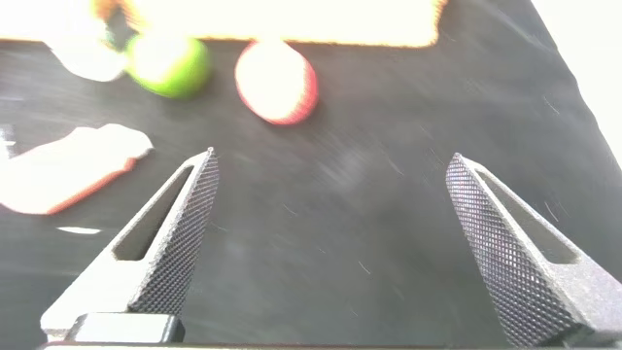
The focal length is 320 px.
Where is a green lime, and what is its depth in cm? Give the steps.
Position in the image: (169, 64)
Edge pixels: (164, 95), (171, 35)
Size in pixels = √((171 − 164)² + (95 − 35)²) = 60 px
Physical size ≈ 6.5 cm
Depth = focal length × physical size / size in pixels = 320 × 6.5 / 60 = 34.7 cm
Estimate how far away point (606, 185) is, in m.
0.278
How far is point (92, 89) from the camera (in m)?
0.389
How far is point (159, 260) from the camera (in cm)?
8.4
